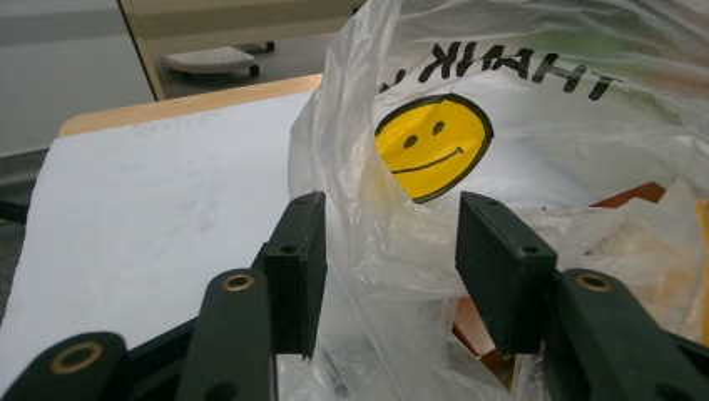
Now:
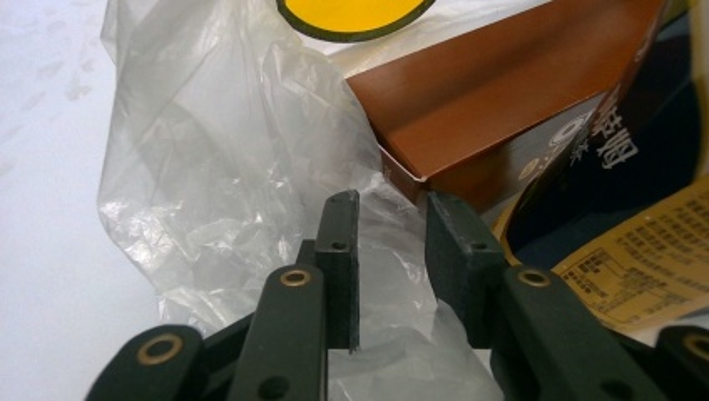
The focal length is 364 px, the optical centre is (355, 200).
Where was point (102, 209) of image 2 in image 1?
hidden
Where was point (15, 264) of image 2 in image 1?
hidden
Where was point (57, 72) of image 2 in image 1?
[193, 209]
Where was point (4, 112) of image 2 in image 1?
[155, 236]
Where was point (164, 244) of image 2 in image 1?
hidden
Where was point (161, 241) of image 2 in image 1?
hidden
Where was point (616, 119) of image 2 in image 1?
moved
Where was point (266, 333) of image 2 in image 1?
on the gripper
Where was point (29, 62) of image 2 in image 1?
[174, 199]
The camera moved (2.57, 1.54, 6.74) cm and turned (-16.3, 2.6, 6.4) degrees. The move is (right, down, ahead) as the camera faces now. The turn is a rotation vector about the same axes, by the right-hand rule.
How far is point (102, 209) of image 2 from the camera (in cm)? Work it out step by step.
Same point in image 1: hidden, so can't triangulate
Depth ~ 15.5 cm
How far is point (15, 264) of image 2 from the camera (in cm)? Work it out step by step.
Same point in image 1: hidden, so can't triangulate
Depth ~ 14.5 cm
